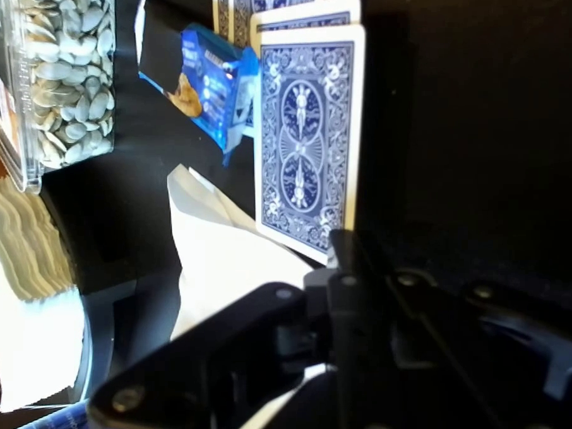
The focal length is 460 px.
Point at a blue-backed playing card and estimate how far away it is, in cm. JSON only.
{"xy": [312, 58], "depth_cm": 17.3}
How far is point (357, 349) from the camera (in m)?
0.092
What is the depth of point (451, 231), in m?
0.161
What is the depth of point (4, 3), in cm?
30.4
